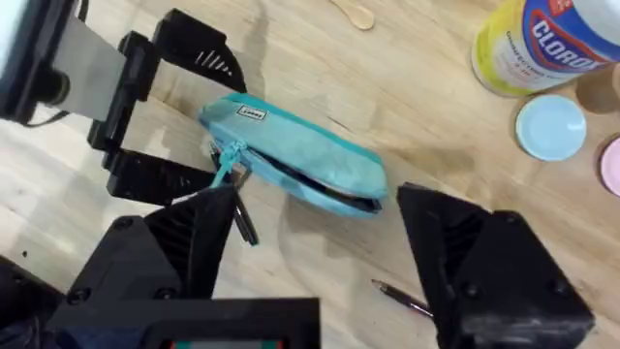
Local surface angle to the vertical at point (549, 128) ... 88°
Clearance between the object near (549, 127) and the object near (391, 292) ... 22.4 centimeters
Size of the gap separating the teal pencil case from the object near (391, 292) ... 10.2 centimeters
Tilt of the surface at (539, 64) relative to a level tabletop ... 90°
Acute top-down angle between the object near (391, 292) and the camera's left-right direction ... 28°
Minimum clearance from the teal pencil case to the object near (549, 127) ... 16.8 centimeters
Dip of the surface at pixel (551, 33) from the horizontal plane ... 89°
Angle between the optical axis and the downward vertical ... 4°
